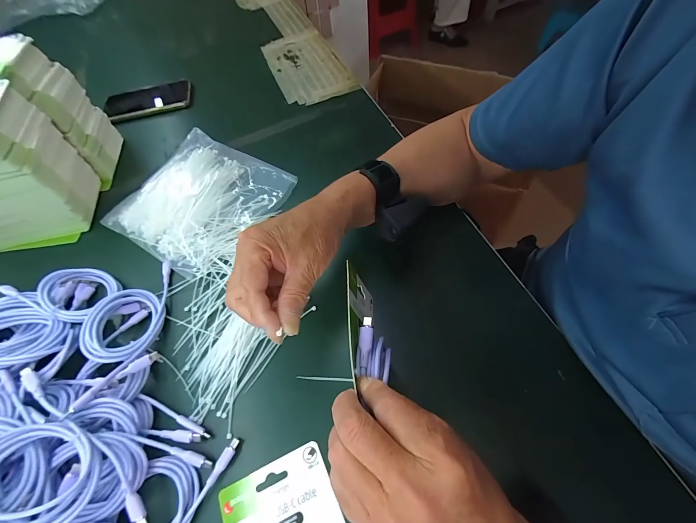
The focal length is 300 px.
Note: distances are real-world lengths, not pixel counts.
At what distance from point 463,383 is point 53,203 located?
57.4 cm

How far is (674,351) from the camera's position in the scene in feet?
0.681

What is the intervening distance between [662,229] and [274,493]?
36.4 centimetres

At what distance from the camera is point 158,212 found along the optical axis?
1.385 ft

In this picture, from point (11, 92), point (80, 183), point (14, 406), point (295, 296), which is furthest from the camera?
point (80, 183)

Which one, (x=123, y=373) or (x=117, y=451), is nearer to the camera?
(x=117, y=451)

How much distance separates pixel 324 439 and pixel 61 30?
3.699 ft

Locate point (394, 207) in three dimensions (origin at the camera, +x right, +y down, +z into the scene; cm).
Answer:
(4.8, -5.5, 31.6)

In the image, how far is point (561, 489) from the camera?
268mm

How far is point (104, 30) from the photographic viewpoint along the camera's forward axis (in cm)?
80.2

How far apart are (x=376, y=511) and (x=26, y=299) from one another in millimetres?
440

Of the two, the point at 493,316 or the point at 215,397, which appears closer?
the point at 215,397

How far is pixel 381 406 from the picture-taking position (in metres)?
0.191

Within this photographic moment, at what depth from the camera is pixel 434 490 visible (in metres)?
0.159

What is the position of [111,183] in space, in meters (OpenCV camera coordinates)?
(-0.386, -0.127, 0.498)

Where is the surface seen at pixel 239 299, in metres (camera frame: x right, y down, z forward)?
(-0.093, 0.032, 0.262)

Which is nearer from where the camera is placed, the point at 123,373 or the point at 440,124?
the point at 123,373

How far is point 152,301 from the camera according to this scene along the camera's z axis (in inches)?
14.51

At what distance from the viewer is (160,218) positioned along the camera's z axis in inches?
16.48

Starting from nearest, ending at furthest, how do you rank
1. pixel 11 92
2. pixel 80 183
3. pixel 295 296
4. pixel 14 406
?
pixel 295 296, pixel 14 406, pixel 11 92, pixel 80 183

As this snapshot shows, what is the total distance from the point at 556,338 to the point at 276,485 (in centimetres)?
33.5

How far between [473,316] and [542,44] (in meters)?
2.081

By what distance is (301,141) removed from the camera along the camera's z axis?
1.650 feet
